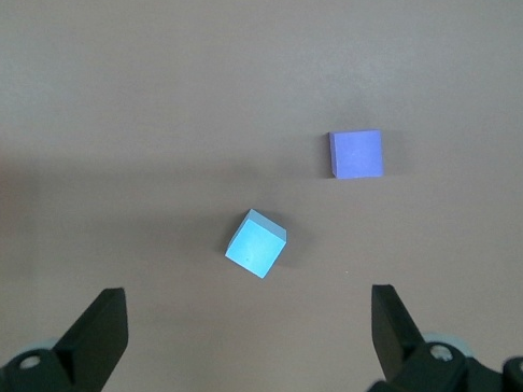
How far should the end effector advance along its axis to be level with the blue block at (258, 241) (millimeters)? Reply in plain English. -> 371 millimeters or so.
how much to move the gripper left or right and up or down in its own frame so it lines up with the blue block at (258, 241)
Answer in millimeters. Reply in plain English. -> Move 9 millimeters to the left and 115 millimeters down.
